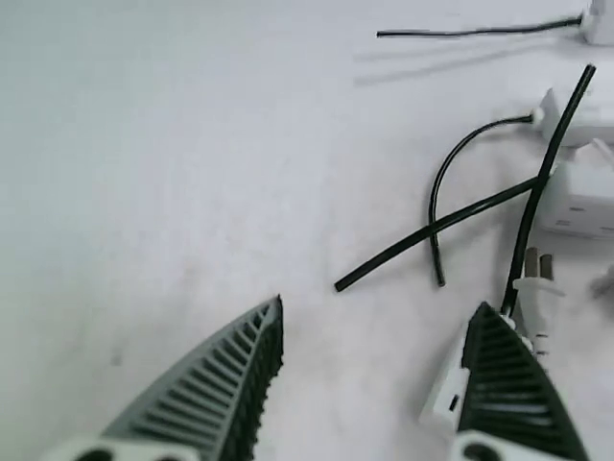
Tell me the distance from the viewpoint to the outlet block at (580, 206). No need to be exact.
184 millimetres.
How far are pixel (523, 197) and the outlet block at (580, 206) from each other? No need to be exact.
24 millimetres.
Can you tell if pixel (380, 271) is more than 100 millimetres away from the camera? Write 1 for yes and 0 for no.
1
